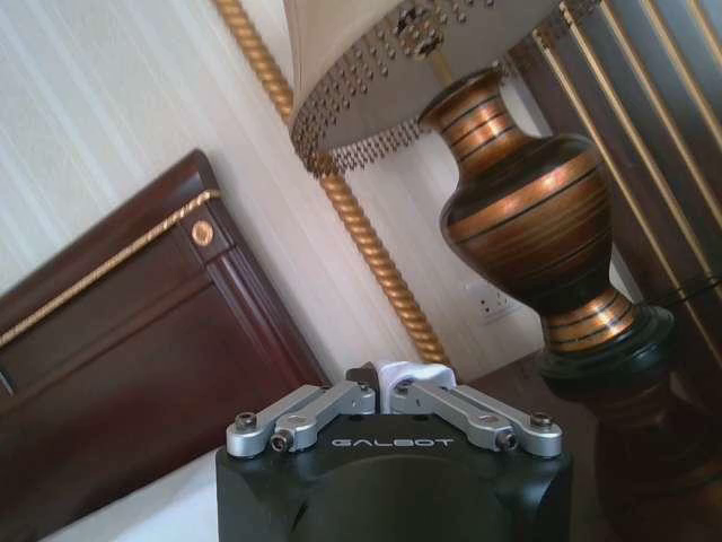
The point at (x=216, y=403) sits 37 inches from the camera.
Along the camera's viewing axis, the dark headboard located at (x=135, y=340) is 38 inches out.
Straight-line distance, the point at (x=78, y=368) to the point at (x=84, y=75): 26 inches.
